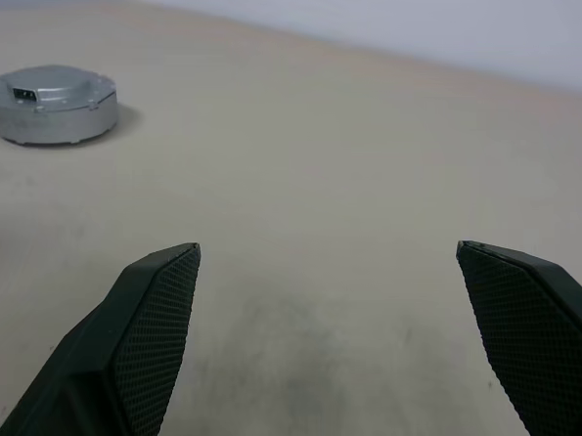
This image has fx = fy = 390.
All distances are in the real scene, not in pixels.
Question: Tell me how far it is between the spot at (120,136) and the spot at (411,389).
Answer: About 0.250 meters.

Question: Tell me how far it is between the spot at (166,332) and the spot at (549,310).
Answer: About 0.072 meters.

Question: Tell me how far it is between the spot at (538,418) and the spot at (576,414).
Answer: About 0.010 meters.

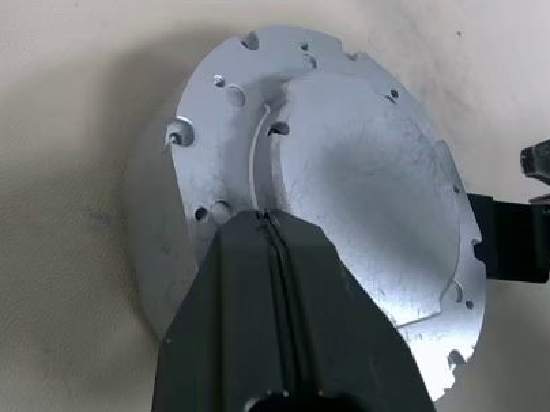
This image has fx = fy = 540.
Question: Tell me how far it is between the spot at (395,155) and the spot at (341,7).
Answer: About 0.093 meters.

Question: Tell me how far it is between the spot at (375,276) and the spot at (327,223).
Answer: About 0.017 meters.

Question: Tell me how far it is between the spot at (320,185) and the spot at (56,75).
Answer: About 0.067 meters.

